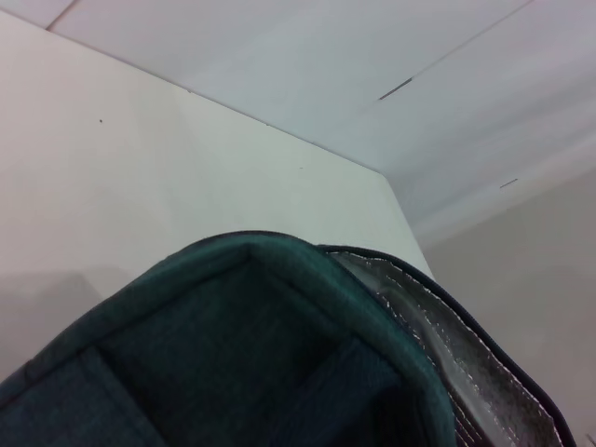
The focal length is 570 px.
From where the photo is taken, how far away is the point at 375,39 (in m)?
0.548

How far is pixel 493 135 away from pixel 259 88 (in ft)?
1.701

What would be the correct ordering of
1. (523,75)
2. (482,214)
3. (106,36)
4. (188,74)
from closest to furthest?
1. (106,36)
2. (188,74)
3. (523,75)
4. (482,214)

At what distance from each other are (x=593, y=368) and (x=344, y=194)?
108.2 centimetres

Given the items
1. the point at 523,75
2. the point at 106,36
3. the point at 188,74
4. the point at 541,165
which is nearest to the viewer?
the point at 106,36

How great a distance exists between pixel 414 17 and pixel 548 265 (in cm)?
115.2

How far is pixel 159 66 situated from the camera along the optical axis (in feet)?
1.556

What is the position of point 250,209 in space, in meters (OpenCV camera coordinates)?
(-0.039, -0.015, 0.519)

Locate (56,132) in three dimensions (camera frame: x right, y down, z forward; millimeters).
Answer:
(-149, -59, 361)

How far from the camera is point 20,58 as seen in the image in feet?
1.190

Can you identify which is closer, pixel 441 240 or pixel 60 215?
pixel 60 215

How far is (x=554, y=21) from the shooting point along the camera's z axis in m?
0.639

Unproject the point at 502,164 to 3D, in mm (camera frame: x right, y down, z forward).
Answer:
(407, -119, 1106)

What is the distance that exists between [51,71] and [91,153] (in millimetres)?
62

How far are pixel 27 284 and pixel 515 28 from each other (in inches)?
21.94

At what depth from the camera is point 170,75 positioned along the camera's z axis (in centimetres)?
49.0

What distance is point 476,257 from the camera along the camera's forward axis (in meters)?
1.572

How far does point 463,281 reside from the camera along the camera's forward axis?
1586mm

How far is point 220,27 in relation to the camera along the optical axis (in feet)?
1.489

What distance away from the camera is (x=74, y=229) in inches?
13.26

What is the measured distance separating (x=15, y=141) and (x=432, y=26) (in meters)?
0.404

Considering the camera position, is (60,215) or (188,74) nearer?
(60,215)

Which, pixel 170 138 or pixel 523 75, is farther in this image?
pixel 523 75
